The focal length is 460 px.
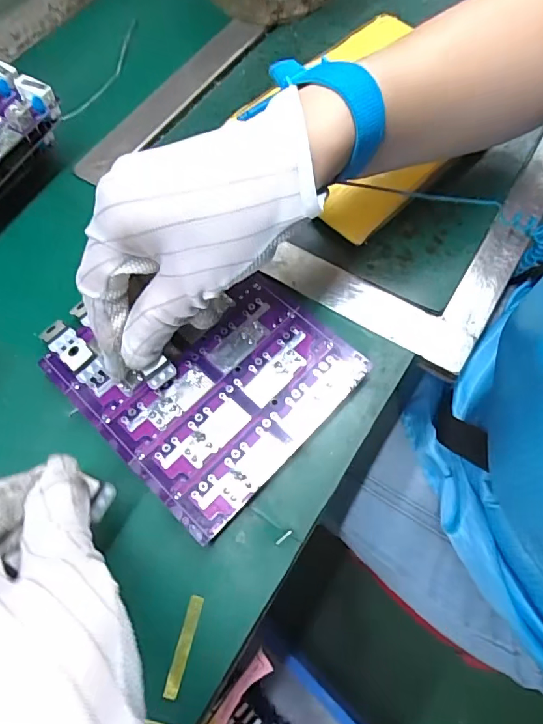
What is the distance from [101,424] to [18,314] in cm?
10.2

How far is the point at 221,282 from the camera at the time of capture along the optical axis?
202 mm

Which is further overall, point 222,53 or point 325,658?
point 325,658

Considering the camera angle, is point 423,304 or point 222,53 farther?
point 222,53

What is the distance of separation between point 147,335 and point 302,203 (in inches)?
3.80

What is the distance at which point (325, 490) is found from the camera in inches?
9.31

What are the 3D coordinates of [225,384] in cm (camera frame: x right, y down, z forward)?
(-2.5, 1.2, 25.0)

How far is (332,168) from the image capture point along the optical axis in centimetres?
20.1

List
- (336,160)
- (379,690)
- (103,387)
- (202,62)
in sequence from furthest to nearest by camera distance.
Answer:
(379,690)
(202,62)
(103,387)
(336,160)

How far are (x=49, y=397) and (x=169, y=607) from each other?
13.3 centimetres

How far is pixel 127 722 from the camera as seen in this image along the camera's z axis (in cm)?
12.6

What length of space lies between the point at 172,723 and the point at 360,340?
0.674ft

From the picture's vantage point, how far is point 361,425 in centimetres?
25.0

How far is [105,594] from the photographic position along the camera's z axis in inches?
5.86

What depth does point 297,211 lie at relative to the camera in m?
0.19

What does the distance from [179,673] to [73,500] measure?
92mm

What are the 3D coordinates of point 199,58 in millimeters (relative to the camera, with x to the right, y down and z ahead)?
(-59, -247, 376)

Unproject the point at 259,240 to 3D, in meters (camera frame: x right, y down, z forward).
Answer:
(-0.005, -0.051, 0.195)

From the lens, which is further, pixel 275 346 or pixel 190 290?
pixel 275 346

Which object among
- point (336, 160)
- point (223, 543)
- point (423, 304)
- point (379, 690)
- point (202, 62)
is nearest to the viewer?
point (336, 160)

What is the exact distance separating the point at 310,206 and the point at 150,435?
137 millimetres

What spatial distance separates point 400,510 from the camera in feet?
1.26

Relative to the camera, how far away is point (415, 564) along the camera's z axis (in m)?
0.38
